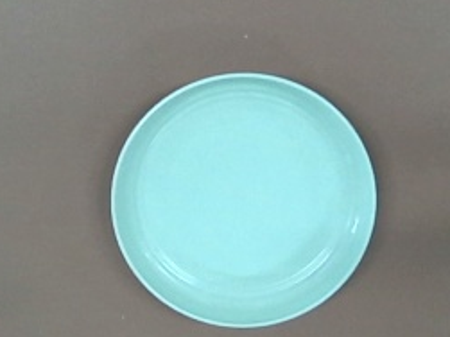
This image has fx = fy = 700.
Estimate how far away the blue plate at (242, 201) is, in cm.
53.5
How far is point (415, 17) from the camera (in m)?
0.51
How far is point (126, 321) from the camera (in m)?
0.57
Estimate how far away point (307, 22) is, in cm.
50.9
